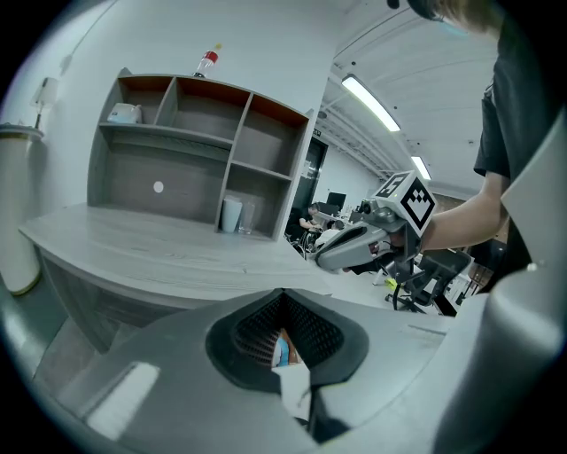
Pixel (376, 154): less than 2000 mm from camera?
no
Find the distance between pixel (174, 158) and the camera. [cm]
45.0 cm
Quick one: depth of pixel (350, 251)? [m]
0.159 m
